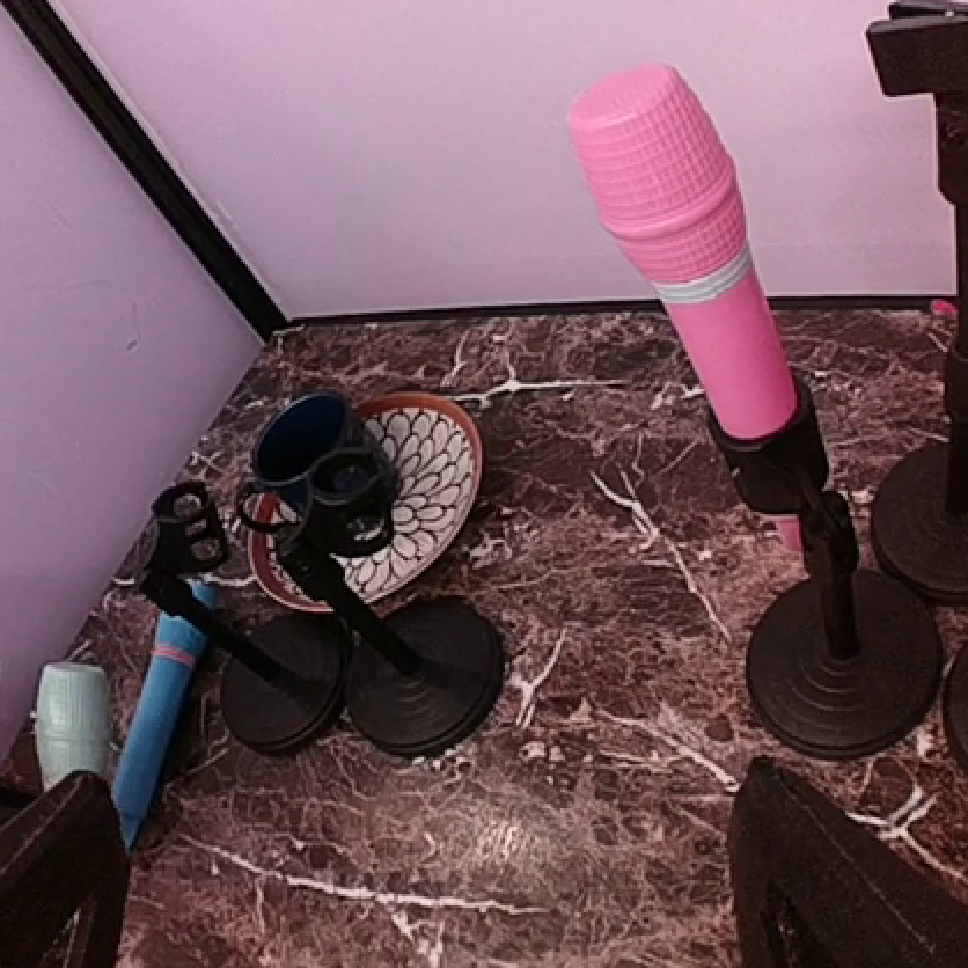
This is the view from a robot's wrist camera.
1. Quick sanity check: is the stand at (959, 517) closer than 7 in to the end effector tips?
No
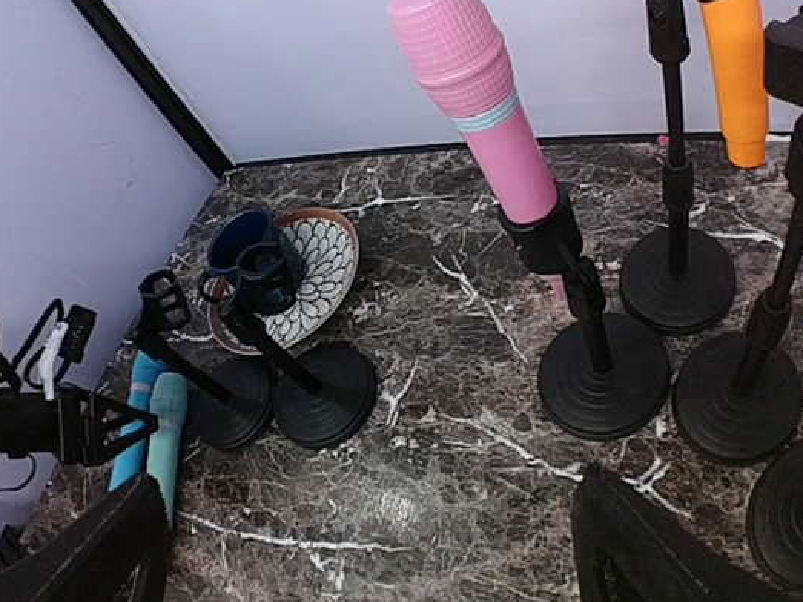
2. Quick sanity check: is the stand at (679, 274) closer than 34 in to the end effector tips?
Yes
